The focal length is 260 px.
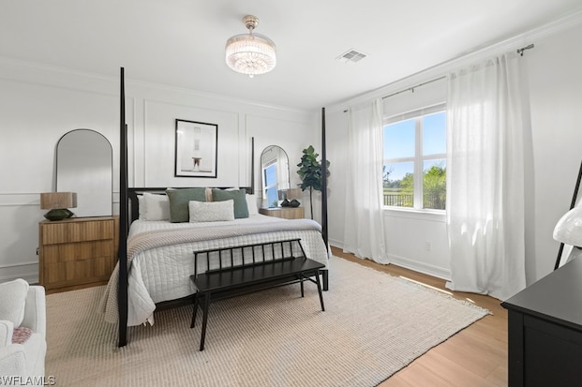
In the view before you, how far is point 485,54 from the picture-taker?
9.16 feet

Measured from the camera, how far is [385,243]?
3.93m

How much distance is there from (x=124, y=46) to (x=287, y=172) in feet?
10.1

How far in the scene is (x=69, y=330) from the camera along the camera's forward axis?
2.07 metres

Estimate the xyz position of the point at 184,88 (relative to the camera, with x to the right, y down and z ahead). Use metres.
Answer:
(-1.59, -1.57, 3.93)

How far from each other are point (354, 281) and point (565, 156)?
229 cm

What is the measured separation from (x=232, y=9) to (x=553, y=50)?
287 cm

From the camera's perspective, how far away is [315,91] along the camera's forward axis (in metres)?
4.09

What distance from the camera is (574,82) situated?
2.28 meters

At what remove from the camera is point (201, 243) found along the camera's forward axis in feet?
7.34

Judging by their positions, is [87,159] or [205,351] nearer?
[205,351]

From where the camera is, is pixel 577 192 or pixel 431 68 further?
pixel 431 68

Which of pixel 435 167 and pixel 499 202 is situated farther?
pixel 435 167

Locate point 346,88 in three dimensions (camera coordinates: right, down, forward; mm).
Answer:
(834, -1583, 3969)

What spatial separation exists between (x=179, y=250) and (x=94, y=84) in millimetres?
2802

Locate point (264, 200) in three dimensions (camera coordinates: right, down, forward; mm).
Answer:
(-467, 115, 4715)

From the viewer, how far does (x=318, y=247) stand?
110 inches

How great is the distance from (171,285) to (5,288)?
3.11 feet

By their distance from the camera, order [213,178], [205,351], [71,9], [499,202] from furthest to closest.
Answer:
[213,178] → [499,202] → [71,9] → [205,351]

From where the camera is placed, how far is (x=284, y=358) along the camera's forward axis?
175cm

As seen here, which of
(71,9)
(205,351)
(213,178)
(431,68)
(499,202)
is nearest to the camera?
(205,351)

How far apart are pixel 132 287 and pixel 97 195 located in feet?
7.24

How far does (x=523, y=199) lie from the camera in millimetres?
2529
